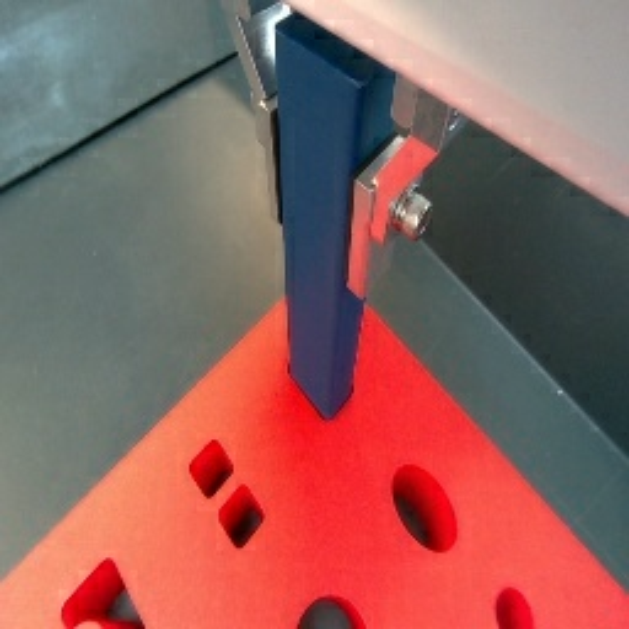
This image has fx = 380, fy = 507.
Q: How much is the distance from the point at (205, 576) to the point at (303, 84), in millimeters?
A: 166 millimeters.
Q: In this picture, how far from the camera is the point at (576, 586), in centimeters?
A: 18.4 centimeters.
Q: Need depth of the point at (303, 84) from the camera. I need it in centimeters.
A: 11.0 centimeters.
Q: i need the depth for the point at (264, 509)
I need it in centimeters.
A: 19.3 centimeters.
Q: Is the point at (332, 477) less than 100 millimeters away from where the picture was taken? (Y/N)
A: N.
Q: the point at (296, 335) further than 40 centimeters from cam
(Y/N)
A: N.
